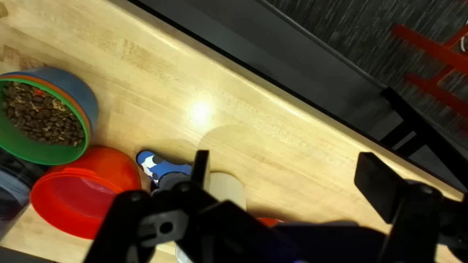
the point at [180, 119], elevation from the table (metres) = 0.000
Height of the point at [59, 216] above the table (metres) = 0.060
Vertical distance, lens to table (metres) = 0.311
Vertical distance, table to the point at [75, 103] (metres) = 0.044
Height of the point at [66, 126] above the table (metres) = 0.028
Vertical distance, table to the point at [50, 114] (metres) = 0.029
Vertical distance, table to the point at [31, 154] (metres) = 0.054
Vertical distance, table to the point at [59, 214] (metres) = 0.059
